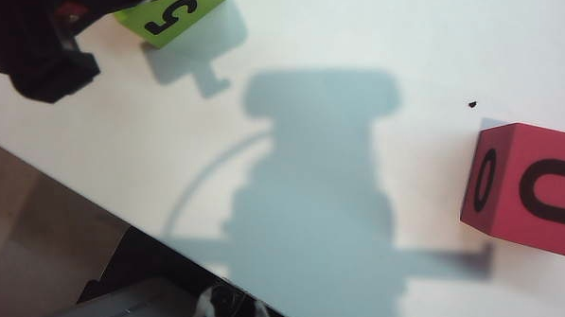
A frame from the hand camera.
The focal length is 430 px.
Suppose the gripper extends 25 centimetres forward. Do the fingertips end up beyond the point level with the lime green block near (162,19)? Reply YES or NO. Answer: YES.
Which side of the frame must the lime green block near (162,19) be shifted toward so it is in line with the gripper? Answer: Right.
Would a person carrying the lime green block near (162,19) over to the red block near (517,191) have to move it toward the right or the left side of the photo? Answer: Right.
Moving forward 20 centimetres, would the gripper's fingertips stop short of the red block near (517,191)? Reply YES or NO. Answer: NO.
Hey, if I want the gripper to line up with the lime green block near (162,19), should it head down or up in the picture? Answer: Up.
